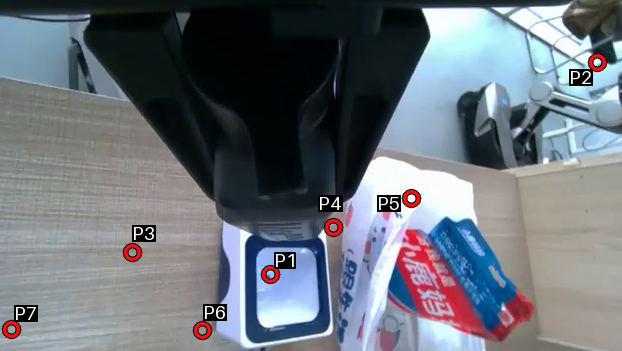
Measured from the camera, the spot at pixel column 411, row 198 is thirty-four centimetres away.
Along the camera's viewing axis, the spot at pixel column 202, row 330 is twenty-nine centimetres out.
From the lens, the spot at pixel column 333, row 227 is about thirty-nine centimetres away.
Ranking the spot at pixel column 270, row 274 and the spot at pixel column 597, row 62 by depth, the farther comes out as the spot at pixel column 597, row 62.
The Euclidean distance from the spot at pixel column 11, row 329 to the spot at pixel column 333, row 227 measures twenty-nine centimetres.
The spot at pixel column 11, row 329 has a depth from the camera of twenty-two centimetres.
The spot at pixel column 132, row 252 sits twenty-seven centimetres from the camera.
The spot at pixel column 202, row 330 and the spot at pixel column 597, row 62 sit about three hundred fifty-five centimetres from each other.
